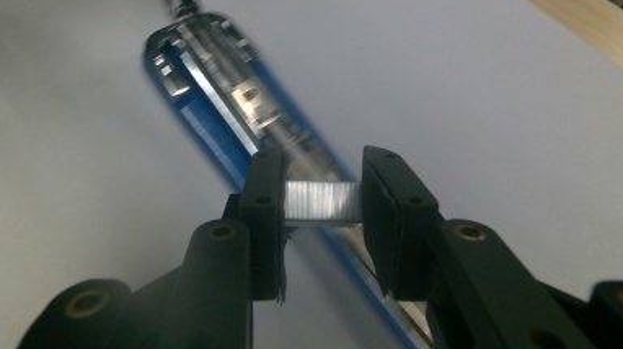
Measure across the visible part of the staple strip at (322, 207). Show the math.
Real size ≈ 1.1 cm
Endpoints: (322, 181), (322, 225)
Size in the image = 225 - 181 = 44 px
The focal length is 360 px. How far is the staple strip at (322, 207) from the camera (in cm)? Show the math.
Depth = focal length × real size / size in the image = 360 × 1.1 / 44 = 9.0 cm
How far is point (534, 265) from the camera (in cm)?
16.9
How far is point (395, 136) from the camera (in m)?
0.197
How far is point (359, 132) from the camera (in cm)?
19.6
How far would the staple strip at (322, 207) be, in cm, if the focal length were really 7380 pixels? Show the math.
Depth = focal length × real size / size in the image = 7380 × 1.1 / 44 = 184.5 cm
